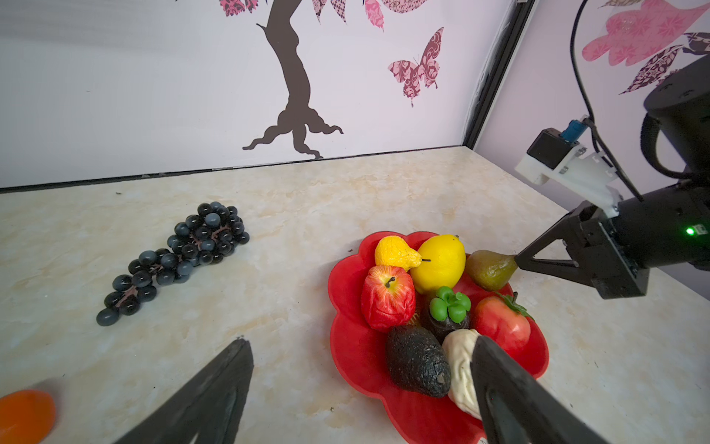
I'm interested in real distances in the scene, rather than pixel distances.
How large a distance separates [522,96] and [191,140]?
873mm

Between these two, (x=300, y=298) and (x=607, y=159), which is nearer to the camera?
(x=607, y=159)

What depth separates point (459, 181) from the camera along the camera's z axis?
647 millimetres

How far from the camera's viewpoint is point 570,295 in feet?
1.334

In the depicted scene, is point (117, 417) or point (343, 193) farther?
point (343, 193)

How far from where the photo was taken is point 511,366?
77 millimetres

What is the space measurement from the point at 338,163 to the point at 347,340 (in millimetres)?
438

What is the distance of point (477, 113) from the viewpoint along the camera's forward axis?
843 millimetres

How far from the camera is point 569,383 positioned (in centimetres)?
30.1

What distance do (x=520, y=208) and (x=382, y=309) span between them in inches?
19.25

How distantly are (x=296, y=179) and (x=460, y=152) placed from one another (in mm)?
539

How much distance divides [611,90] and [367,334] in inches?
28.76

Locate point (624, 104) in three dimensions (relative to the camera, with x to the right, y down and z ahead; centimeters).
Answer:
(58.4, -22.1, 54.3)

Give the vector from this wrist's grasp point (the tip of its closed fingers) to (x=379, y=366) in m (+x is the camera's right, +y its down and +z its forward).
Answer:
(0.022, 0.102, 0.168)

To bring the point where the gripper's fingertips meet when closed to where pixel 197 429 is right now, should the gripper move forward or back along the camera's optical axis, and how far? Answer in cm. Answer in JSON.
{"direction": "back", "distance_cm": 2.7}

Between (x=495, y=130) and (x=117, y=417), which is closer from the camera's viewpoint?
(x=117, y=417)

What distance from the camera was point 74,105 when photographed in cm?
40.7

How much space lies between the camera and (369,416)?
0.248 m

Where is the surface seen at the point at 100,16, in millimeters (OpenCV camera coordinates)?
(-385, -274, 369)

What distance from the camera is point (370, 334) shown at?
297 millimetres

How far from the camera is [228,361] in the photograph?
0.081 m

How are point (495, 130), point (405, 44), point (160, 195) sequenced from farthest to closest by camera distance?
point (495, 130) > point (405, 44) > point (160, 195)

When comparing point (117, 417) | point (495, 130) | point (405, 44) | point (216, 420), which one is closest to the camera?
point (216, 420)

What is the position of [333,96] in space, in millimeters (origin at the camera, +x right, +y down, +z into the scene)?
(-60, -266, 607)

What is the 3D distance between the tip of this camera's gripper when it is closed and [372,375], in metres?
0.181

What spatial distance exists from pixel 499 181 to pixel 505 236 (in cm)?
23.8

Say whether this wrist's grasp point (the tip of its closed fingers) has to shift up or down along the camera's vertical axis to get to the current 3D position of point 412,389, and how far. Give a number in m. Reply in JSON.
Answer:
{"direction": "down", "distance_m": 0.104}
